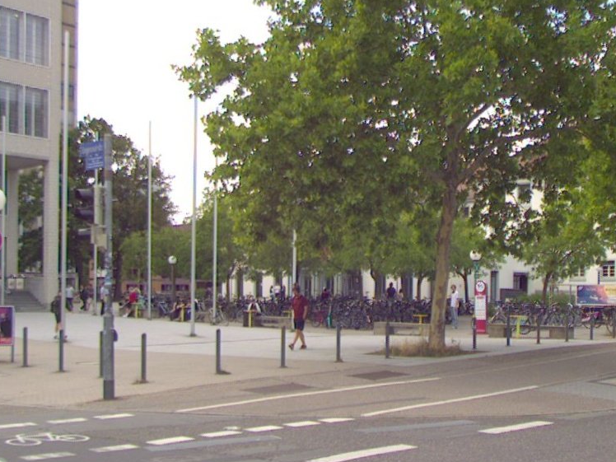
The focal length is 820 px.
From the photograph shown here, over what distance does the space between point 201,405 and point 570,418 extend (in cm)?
517

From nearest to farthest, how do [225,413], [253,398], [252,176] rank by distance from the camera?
[225,413] → [253,398] → [252,176]

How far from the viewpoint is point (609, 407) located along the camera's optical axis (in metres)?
12.4

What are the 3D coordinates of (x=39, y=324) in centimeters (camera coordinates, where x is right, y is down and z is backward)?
(-1178, 397, -3590)

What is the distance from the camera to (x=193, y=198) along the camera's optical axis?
31294 millimetres

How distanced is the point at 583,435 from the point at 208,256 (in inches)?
1625

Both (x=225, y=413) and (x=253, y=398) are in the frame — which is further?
(x=253, y=398)

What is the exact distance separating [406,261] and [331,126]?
24.4m

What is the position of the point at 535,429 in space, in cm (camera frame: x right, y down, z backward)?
(280, 234, -983)

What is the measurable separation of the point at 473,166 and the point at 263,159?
6431 millimetres

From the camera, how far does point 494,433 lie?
9424mm

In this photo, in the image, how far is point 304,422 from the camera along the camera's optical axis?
10.2 meters

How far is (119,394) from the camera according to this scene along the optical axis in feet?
41.9

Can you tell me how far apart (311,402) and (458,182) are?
939cm

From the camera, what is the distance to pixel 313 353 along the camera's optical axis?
2026cm

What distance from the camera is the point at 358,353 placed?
19646mm

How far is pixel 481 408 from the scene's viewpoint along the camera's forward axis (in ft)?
39.2

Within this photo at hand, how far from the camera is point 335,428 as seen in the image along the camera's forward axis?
977 centimetres

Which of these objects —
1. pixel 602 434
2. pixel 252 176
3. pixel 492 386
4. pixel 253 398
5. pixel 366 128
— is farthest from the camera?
pixel 366 128

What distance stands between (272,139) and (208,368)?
4.57m

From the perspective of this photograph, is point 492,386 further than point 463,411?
Yes

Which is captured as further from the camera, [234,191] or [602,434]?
[234,191]

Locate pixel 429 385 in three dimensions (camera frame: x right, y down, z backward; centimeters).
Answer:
(215, 261, -1420)
